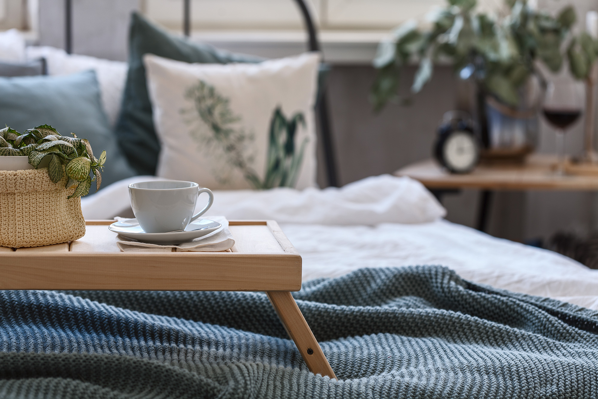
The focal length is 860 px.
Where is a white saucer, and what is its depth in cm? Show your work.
Location: (164, 238)
Edges: (111, 230), (220, 226)
Size in pixels = √((220 - 111)² + (230 - 226)²) = 109 px
Real size ≈ 14.5 cm
Depth = focal length × real size / size in pixels = 860 × 14.5 / 109 = 114.4 cm
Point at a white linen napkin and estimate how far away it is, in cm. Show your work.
Location: (193, 246)
Edges: (119, 247), (232, 236)
Size in pixels = √((232 - 119)² + (247 - 236)²) = 114 px
Real size ≈ 14.8 cm
Depth = focal length × real size / size in pixels = 860 × 14.8 / 114 = 111.6 cm
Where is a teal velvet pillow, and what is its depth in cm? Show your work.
Location: (137, 90)
Edges: (125, 155), (177, 36)
Size in pixels = √((177 - 125)² + (155 - 36)²) = 130 px
Real size ≈ 31.5 cm
Depth = focal length × real size / size in pixels = 860 × 31.5 / 130 = 208.4 cm
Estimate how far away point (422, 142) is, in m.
3.019
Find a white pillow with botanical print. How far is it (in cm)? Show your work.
Location: (235, 121)
Edges: (153, 111), (314, 130)
Size in pixels = √((314 - 153)² + (130 - 111)²) = 162 px
Real size ≈ 37.2 cm
Depth = focal length × real size / size in pixels = 860 × 37.2 / 162 = 197.5 cm
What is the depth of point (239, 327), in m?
1.263
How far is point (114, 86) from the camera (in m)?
2.134
